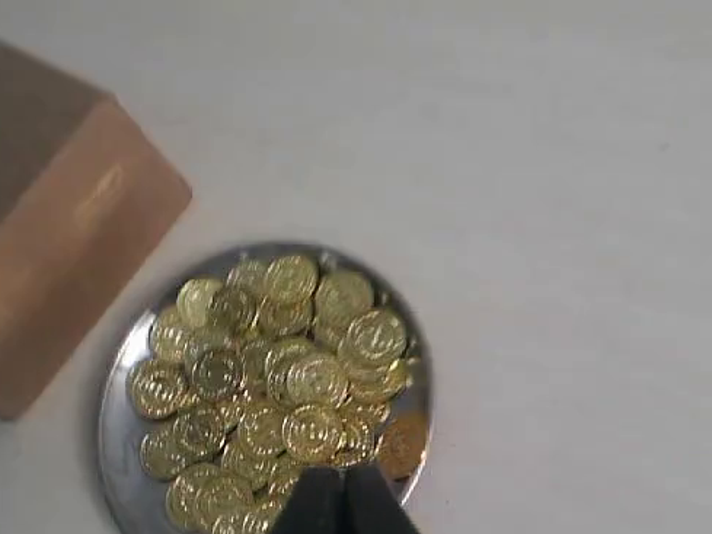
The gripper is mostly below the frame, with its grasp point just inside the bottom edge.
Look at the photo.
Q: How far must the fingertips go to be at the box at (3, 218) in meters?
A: ~0.324 m
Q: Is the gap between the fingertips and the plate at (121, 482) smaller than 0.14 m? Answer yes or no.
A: no
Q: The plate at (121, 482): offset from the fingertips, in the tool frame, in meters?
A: left: 0.121 m, down: 0.155 m and forward: 0.252 m
